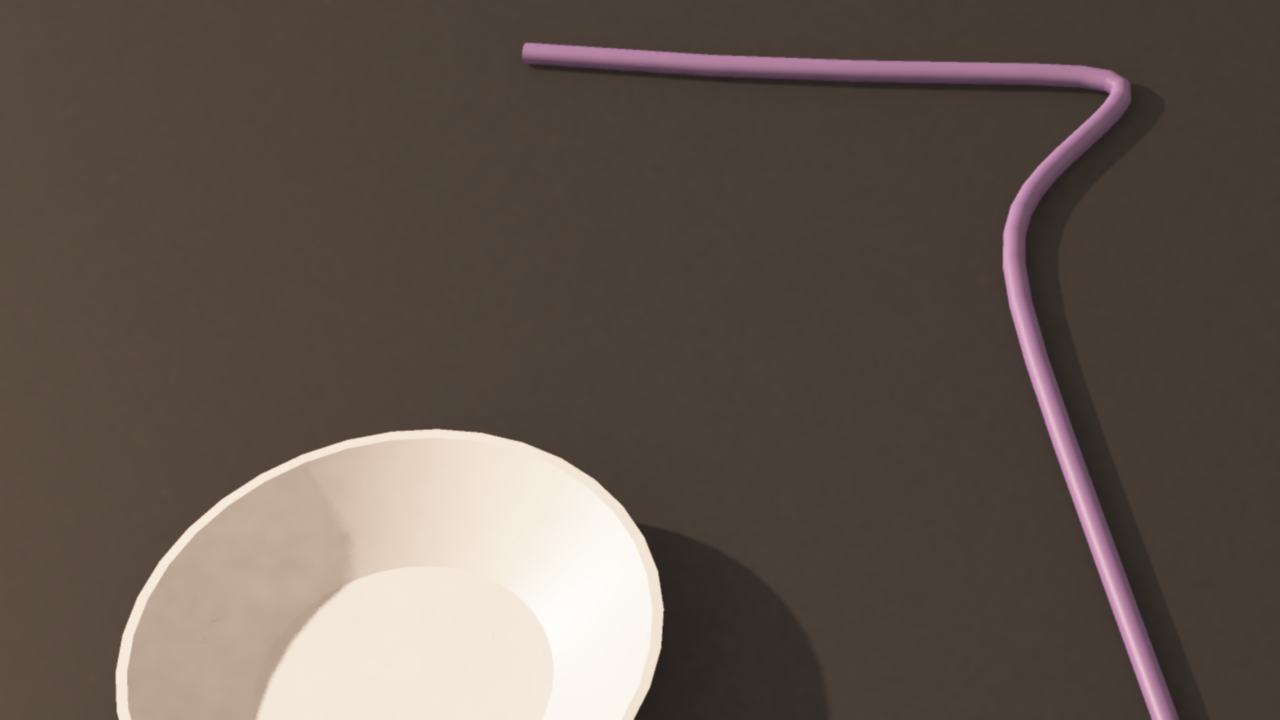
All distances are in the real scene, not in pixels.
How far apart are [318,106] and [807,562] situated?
0.251m

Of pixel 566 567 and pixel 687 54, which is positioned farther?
pixel 687 54

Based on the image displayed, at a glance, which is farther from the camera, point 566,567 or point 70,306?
point 70,306

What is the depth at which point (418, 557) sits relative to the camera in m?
1.066

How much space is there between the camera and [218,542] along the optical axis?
106.0 centimetres

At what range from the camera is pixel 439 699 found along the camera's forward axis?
1033 millimetres

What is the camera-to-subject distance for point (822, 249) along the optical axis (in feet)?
3.704

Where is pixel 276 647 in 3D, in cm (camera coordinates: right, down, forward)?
(-10.0, 7.9, 105.3)

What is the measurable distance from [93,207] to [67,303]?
0.040 meters

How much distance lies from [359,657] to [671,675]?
87 mm

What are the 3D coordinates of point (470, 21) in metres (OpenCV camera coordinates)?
(-0.054, -0.108, 1.219)

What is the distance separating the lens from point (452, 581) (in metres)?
1.060

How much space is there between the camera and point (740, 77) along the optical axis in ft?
3.876

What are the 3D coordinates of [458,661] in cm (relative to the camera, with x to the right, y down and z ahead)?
(-4.9, 8.2, 104.1)

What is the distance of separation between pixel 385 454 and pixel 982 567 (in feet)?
0.558

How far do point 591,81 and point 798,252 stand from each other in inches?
4.08

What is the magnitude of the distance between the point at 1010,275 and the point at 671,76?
144mm

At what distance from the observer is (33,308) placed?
1.162m

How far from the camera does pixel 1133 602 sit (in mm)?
1018

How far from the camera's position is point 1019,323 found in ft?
3.576

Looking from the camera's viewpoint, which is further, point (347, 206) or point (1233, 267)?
point (347, 206)
